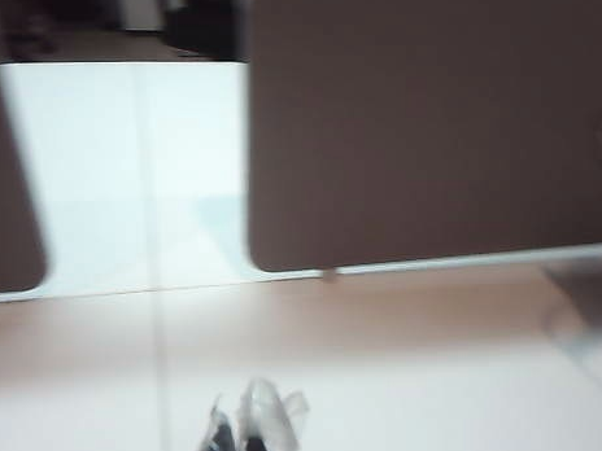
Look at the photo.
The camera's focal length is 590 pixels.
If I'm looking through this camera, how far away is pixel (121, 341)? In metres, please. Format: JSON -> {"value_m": 0.597}
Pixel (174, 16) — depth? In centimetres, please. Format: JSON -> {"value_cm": 258.9}
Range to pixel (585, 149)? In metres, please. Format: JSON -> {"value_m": 0.655}
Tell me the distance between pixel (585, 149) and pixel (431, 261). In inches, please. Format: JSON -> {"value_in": 8.2}
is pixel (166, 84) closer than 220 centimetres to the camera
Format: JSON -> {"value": true}
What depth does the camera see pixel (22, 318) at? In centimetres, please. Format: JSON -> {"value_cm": 61.1}
